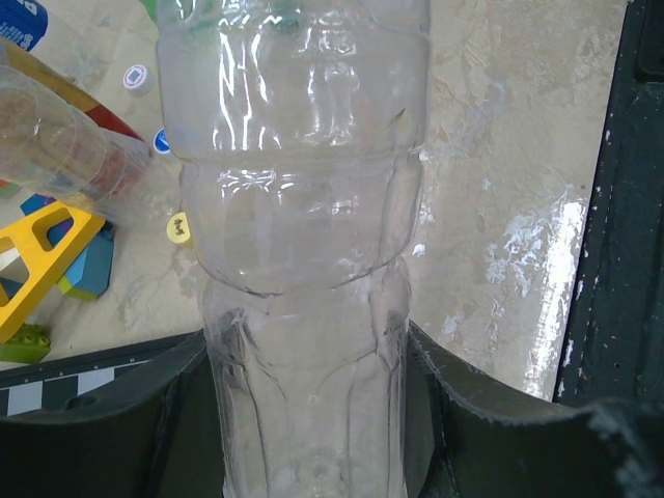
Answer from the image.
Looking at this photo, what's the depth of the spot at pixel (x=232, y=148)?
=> Approx. 0.073 m
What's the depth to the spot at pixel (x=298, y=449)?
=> Approx. 0.091 m
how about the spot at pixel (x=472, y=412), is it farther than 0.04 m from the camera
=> Yes
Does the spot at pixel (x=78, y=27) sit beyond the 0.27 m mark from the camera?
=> Yes
